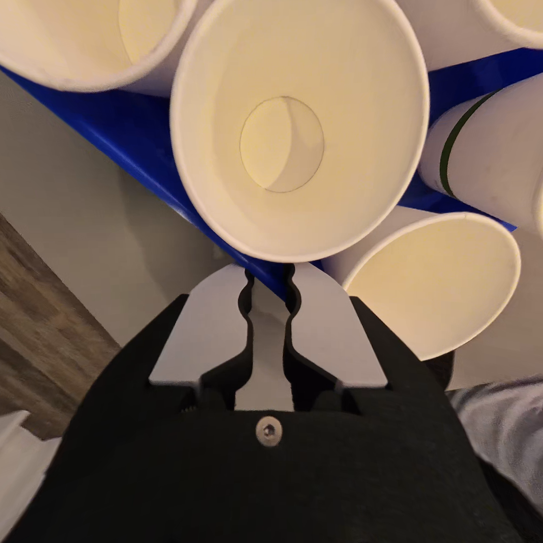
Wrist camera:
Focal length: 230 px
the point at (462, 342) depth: 13cm
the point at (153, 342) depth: 7cm
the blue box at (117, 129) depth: 10cm
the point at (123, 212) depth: 20cm
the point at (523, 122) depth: 10cm
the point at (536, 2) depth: 8cm
